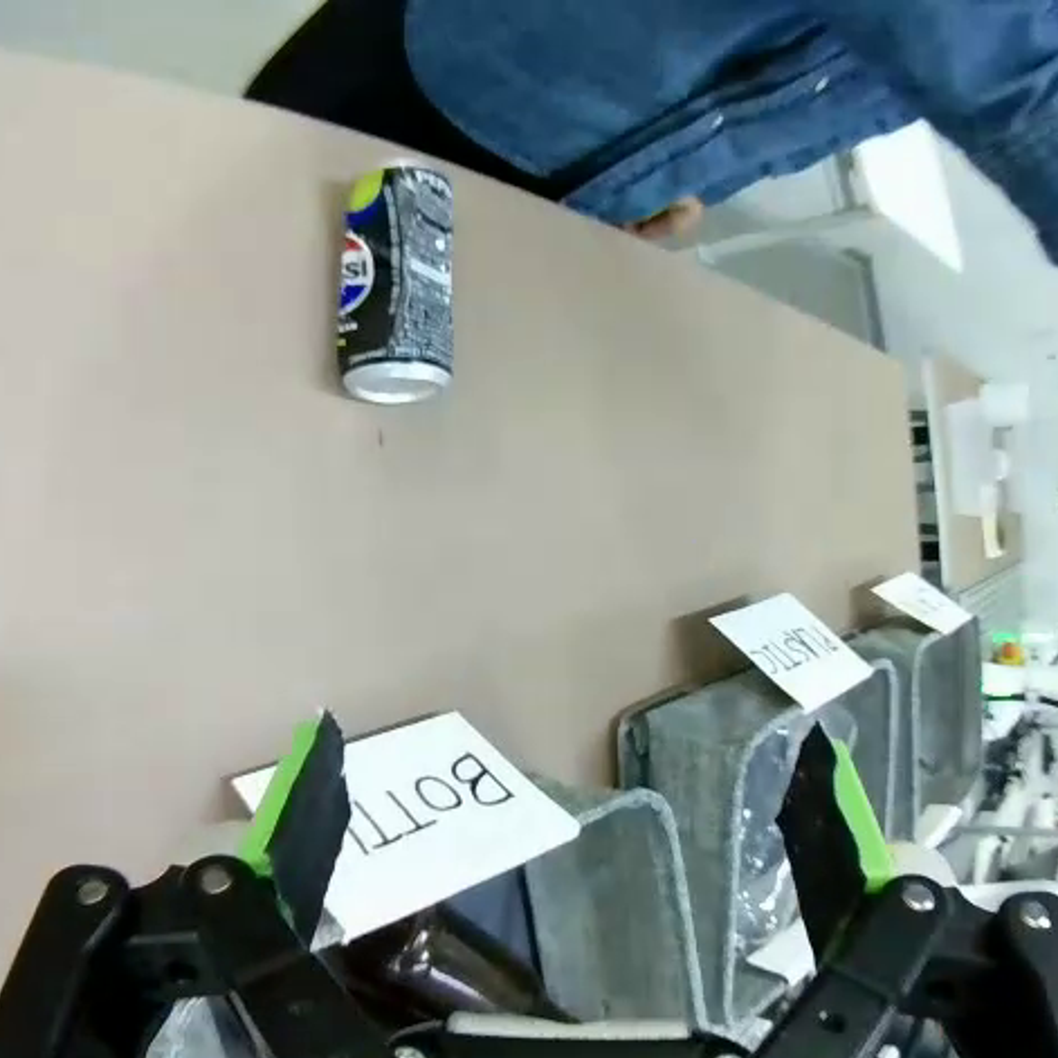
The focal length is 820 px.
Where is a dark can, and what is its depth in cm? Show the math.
Pixel: (396, 286)
Edge pixels: (340, 284), (452, 284)
Apparent size = 452 - 340 = 112 px
Real size ~ 5.6 cm
Depth = focal length * real size / apparent size = 820 * 5.6 / 112 = 41.0 cm
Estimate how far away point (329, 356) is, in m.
0.39
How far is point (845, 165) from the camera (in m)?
1.11
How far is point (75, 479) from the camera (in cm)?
30.2
